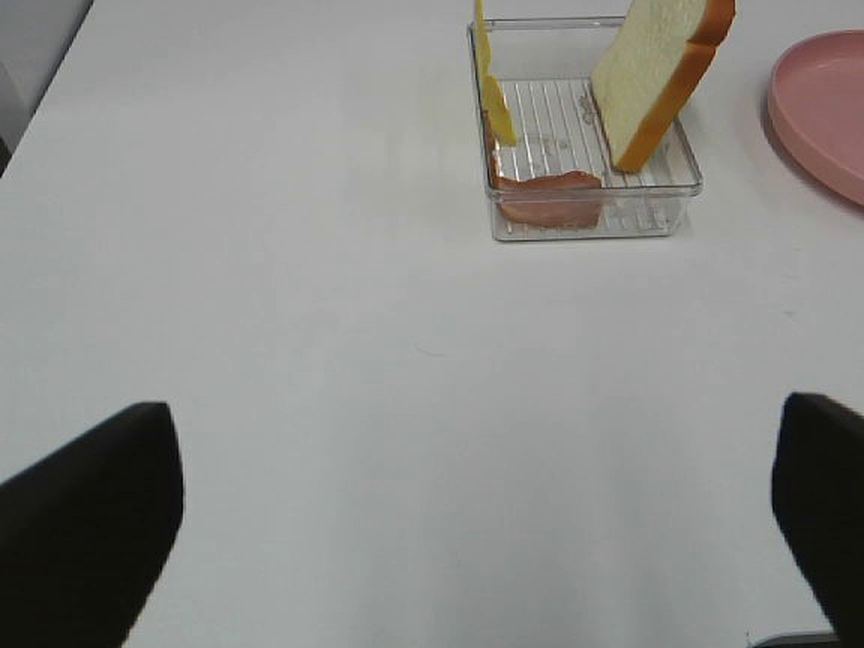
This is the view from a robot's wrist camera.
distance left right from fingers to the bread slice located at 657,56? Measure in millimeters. It's 123 mm to the right.
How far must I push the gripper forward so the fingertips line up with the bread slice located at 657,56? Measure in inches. Still 15.5 in.
